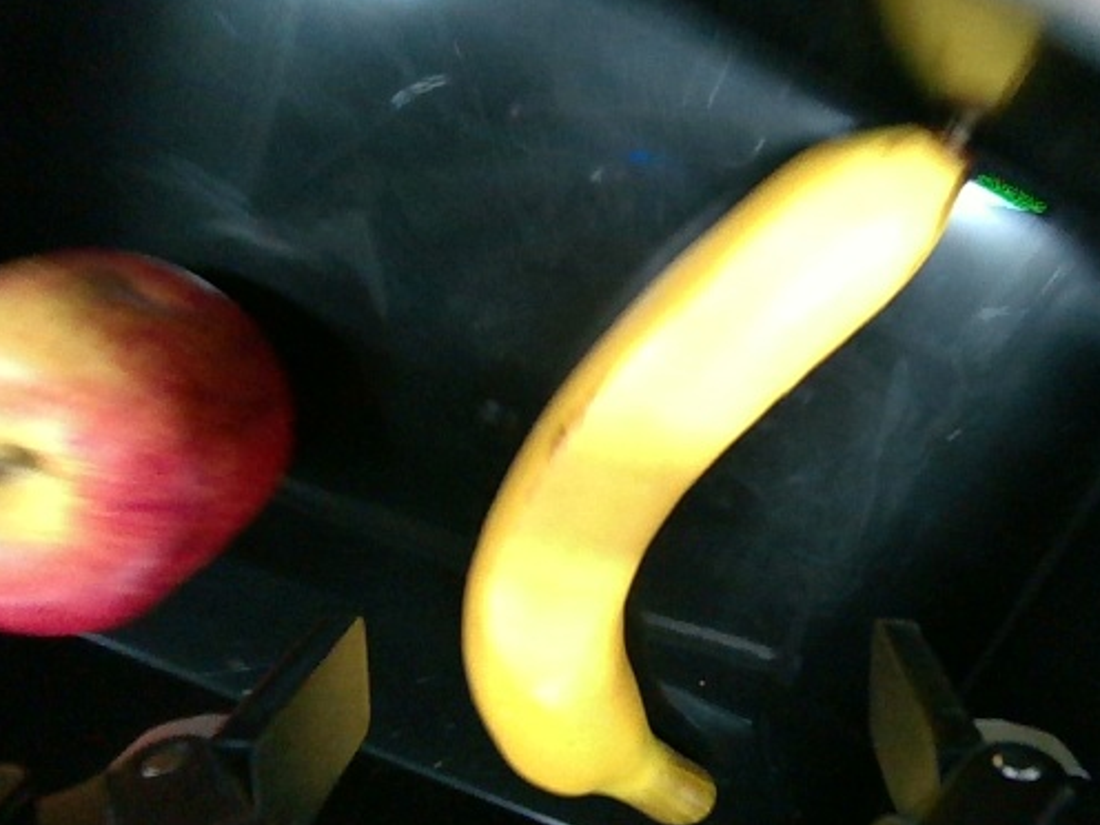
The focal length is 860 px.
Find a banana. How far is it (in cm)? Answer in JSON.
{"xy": [815, 251], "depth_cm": 16.9}
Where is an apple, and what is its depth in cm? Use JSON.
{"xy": [120, 391], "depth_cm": 15.4}
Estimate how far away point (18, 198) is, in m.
0.205
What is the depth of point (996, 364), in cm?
21.6
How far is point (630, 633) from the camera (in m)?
0.236
